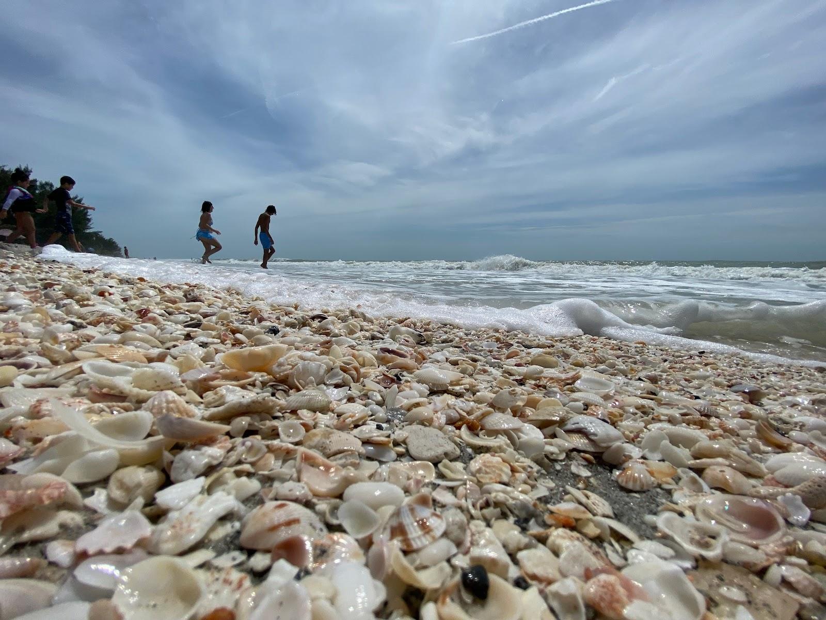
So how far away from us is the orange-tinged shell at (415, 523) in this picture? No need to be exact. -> Somewhere near 22 cm.
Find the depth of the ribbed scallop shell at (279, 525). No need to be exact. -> Close to 21 cm.
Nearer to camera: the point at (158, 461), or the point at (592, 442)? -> The point at (158, 461) is the nearer one.
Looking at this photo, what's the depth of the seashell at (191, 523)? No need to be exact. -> The camera is 21 cm from the seashell at (191, 523).
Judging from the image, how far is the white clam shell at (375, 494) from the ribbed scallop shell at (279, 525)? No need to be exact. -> Somewhere around 5 cm.
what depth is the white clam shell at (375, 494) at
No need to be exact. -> Maybe 24 cm.
